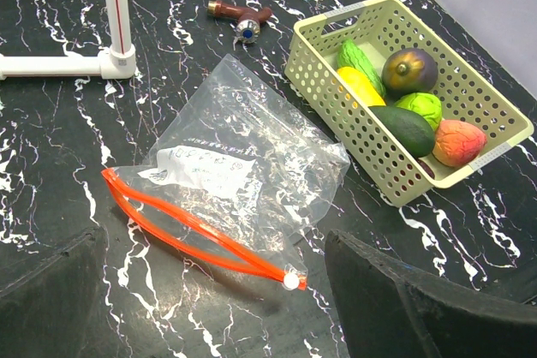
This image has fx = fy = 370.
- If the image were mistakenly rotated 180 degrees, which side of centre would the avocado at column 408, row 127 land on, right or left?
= left
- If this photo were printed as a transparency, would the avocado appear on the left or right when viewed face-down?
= left
